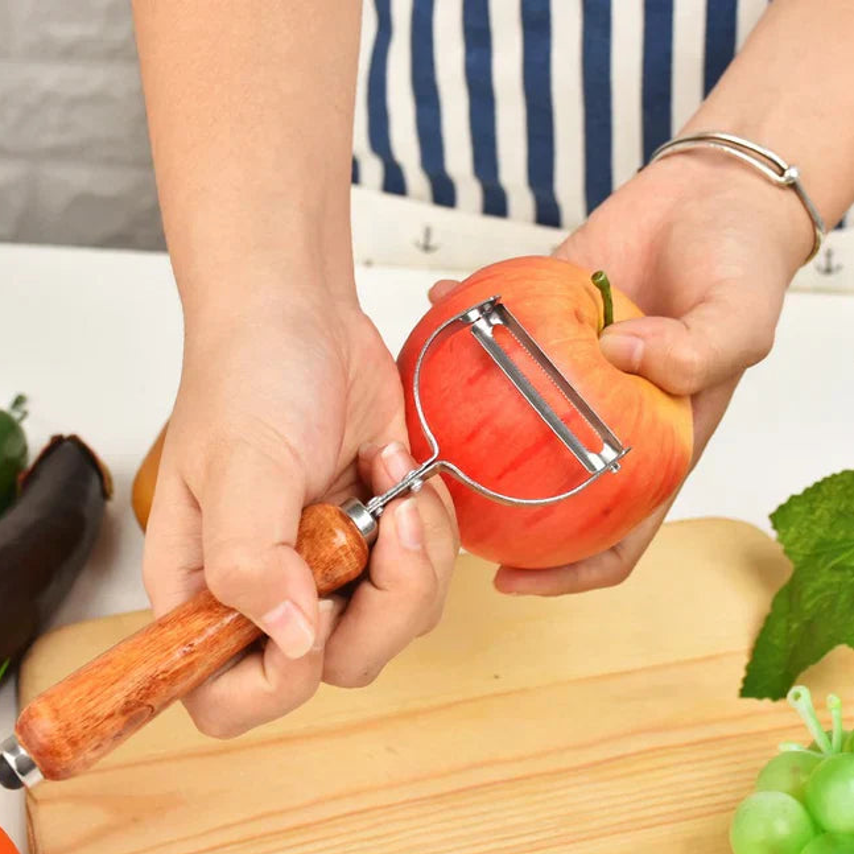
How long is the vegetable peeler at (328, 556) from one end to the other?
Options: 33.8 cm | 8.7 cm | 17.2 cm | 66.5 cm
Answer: 17.2 cm
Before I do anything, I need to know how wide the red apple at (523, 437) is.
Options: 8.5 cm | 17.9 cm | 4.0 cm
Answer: 8.5 cm
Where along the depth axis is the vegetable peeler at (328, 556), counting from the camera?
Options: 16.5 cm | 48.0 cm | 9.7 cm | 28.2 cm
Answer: 48.0 cm
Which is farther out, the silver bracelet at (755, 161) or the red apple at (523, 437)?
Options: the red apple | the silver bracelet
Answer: the silver bracelet
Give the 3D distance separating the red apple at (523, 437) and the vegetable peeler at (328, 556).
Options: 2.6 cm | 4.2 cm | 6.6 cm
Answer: 6.6 cm
